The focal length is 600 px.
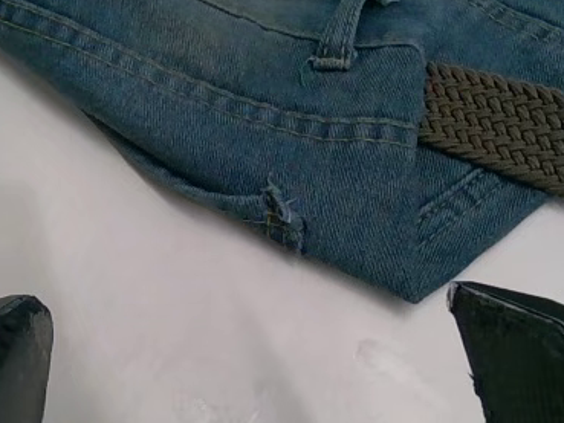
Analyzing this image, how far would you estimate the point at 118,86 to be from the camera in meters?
0.20

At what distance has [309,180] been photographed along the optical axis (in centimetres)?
18.4

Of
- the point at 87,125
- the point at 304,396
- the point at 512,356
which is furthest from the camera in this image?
the point at 87,125

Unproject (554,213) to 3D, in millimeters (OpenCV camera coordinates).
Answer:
(84, 1, 197)

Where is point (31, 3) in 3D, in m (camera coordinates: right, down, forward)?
(-0.086, -0.071, 0.202)

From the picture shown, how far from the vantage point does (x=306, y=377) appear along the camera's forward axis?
6.40 inches

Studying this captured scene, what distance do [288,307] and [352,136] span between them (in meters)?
0.06

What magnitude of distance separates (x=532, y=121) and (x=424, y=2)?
58mm

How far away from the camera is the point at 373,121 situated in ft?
0.62

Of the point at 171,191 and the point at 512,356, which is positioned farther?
the point at 171,191

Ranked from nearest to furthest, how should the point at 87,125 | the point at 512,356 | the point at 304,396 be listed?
the point at 512,356, the point at 304,396, the point at 87,125

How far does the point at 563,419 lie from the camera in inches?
2.90

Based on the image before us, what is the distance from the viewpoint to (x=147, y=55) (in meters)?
0.20

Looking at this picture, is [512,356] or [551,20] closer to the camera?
[512,356]

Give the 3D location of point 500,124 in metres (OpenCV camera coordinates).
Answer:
(0.068, -0.027, 0.199)

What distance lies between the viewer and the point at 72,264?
0.18 meters

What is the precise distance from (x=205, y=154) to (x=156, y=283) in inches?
1.66

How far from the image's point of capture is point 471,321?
0.10 metres

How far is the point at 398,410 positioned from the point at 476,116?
0.317 feet

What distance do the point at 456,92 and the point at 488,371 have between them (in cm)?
12.7

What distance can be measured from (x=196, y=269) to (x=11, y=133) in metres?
0.08

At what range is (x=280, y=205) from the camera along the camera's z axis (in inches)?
7.01
